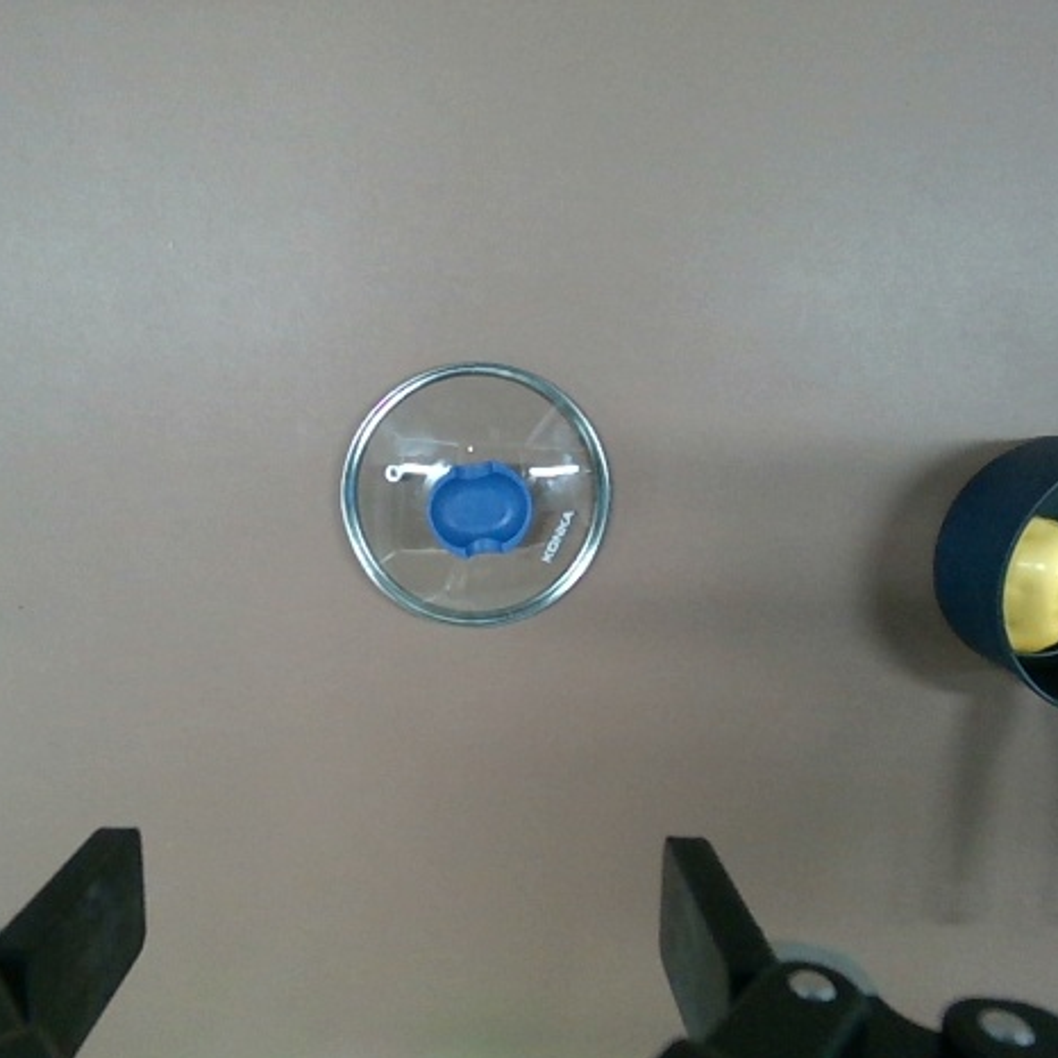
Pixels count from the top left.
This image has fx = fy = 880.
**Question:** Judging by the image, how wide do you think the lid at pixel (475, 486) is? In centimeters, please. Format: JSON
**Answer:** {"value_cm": 17.4}

